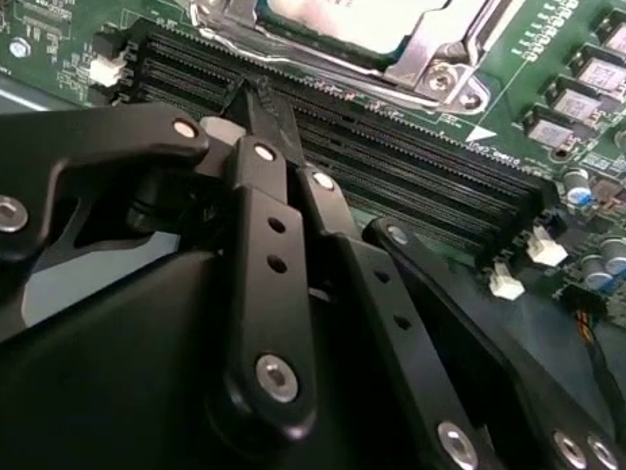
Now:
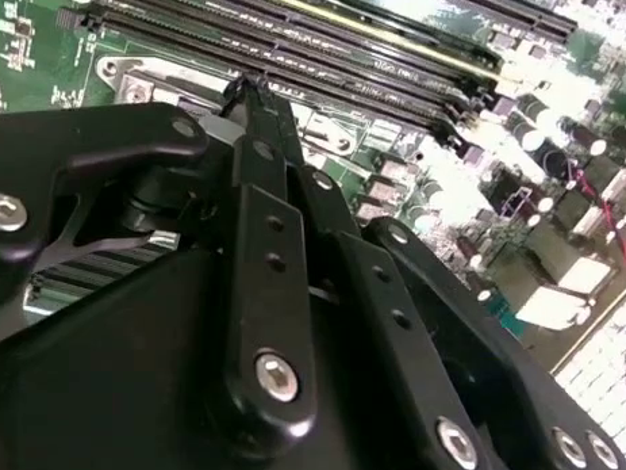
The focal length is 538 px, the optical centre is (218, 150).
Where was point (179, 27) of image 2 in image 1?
out of view
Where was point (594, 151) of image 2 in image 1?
out of view
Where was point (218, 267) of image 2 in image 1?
on the gripper
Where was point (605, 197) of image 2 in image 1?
out of view
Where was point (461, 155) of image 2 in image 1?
out of view
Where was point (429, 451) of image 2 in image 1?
on the gripper
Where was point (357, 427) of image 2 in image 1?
on the gripper
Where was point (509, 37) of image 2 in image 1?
out of view
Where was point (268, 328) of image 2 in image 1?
on the gripper
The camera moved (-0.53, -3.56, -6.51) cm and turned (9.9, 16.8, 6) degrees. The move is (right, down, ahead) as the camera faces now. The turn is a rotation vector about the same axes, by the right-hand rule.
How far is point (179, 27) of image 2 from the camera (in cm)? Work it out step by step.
Same point in image 1: out of view, so can't triangulate
Depth ≈ 18.9 cm
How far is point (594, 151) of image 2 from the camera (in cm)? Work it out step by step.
Same point in image 1: out of view, so can't triangulate
Depth ≈ 20.3 cm
